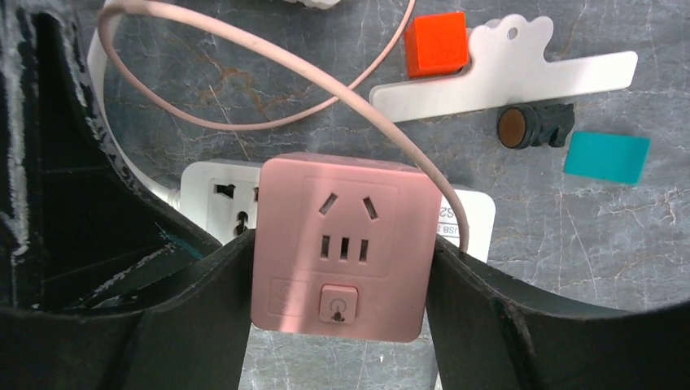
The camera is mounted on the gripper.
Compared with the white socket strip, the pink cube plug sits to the right in the photo.
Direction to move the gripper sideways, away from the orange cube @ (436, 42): left.
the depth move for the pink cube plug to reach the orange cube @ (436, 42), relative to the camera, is farther
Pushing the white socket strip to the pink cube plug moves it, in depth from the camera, closer
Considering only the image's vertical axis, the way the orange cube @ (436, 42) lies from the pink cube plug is up.
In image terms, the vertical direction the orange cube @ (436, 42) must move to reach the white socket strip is down.
